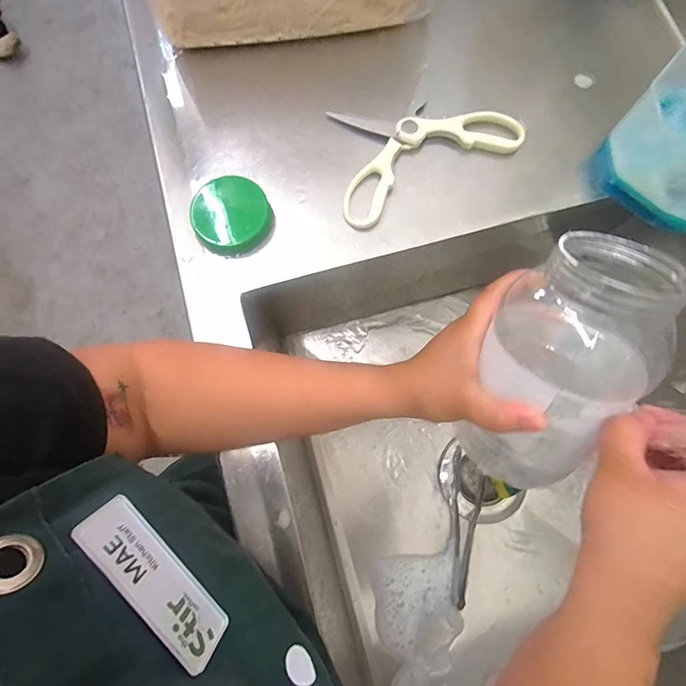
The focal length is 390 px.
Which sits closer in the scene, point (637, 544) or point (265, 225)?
point (637, 544)

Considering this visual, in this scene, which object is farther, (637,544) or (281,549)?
(281,549)

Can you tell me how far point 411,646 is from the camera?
18.68 inches

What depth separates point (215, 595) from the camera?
0.601ft

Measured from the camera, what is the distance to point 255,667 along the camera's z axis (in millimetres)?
167

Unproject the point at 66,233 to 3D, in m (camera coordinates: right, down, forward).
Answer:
(-0.957, -0.377, 1.342)

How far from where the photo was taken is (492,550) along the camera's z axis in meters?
0.503

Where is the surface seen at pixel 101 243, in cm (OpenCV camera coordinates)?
(-82.2, -34.0, 132.3)

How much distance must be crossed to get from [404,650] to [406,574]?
3.35 inches

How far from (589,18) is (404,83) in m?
0.254

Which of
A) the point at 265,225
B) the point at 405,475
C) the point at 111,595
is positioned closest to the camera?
the point at 111,595

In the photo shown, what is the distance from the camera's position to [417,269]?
447 millimetres

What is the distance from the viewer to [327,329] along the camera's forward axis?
547 millimetres

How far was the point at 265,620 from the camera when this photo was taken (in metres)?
0.187

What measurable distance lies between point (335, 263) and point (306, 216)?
55 millimetres

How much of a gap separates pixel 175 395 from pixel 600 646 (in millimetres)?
265

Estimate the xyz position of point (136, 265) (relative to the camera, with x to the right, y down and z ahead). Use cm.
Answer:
(-71.3, -26.9, 134.1)

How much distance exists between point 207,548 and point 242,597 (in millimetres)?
29

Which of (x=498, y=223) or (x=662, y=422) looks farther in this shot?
(x=498, y=223)

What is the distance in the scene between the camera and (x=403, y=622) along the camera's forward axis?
1.572 feet

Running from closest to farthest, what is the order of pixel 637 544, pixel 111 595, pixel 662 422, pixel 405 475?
pixel 111 595, pixel 637 544, pixel 662 422, pixel 405 475

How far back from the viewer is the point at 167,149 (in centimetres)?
38.9

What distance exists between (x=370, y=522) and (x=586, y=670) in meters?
0.341
